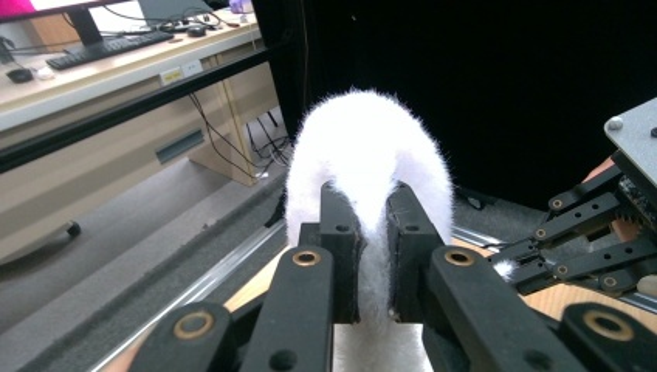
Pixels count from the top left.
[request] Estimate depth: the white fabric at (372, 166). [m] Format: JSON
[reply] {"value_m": 0.10}
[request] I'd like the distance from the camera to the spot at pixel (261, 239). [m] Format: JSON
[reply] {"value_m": 1.38}
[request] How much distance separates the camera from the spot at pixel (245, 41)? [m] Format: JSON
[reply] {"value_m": 1.36}
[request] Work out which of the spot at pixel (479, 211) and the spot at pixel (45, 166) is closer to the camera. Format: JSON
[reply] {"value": "spot at pixel (45, 166)"}
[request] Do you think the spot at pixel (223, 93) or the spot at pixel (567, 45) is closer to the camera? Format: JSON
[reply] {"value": "spot at pixel (567, 45)"}
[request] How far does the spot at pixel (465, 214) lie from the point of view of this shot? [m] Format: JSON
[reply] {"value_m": 1.38}
